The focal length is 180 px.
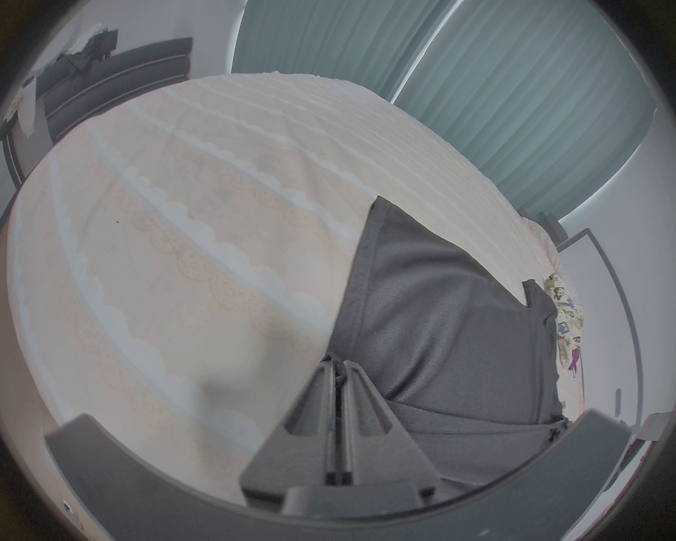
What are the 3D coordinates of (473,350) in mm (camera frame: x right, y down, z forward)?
(126, 74, 137)

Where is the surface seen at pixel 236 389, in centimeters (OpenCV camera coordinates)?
(-5.1, 6.0, 7.6)

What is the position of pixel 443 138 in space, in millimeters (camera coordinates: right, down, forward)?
(796, -989, 1062)

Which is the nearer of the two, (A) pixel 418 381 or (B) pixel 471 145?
(A) pixel 418 381

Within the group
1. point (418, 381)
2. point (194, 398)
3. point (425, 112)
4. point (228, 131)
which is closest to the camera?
point (194, 398)

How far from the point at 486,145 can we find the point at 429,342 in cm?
164.8

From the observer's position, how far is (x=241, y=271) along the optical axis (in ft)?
0.345

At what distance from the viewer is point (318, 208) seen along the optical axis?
15.5cm

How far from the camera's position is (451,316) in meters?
0.146

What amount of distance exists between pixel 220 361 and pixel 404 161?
0.389 metres

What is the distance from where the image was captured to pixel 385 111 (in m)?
0.547

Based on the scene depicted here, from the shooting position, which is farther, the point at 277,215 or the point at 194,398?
the point at 277,215

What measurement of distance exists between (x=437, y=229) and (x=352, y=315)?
0.183 m

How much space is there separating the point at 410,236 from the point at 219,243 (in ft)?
0.538

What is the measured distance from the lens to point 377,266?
14.6cm

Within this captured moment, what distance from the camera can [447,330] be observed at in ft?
0.446

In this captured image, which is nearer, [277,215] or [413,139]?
[277,215]

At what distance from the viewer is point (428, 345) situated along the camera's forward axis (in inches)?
4.87

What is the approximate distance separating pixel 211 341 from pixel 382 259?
134 millimetres

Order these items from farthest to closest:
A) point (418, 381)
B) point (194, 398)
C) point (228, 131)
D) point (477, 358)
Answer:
point (228, 131), point (477, 358), point (418, 381), point (194, 398)

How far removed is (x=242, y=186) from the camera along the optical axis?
135 millimetres

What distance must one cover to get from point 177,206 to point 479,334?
11.28 inches

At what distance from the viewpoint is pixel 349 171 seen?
0.204 meters
